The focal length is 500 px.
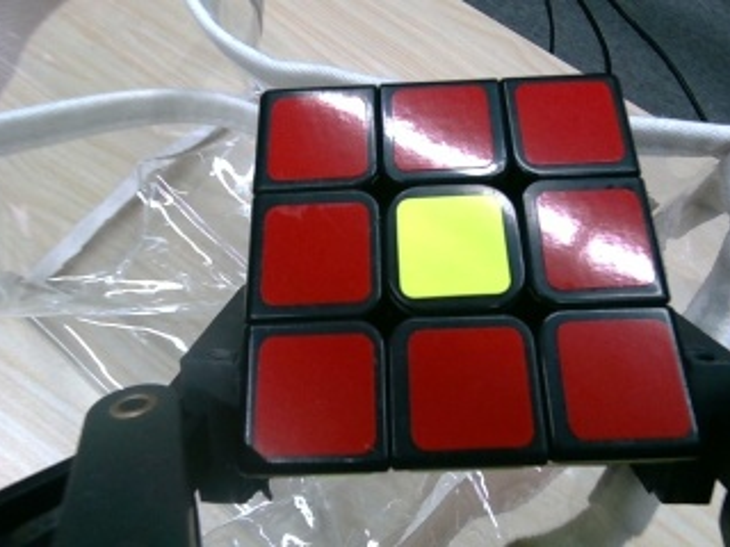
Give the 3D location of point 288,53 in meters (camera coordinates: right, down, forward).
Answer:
(-0.052, -0.152, 0.345)

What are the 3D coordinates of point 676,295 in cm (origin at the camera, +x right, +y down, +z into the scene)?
(19.3, 1.3, 29.4)

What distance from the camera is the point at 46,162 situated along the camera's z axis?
0.308 m

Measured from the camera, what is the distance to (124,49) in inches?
13.35

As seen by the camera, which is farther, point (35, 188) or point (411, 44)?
point (411, 44)

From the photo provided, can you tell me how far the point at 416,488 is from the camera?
0.833 feet

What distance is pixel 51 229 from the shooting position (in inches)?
11.60

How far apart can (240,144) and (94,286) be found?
11.9cm

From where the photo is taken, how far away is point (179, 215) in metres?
0.300

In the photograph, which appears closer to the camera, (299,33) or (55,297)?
(55,297)

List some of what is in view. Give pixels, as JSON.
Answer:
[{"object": "puzzle cube", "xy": [464, 267]}]

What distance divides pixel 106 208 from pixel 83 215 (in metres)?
0.013

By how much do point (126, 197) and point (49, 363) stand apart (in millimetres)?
102

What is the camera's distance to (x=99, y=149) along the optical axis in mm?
313

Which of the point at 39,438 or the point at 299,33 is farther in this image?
the point at 299,33

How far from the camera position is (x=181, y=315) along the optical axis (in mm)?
280

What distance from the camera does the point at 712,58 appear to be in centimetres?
124.9

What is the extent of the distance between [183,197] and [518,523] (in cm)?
26.2
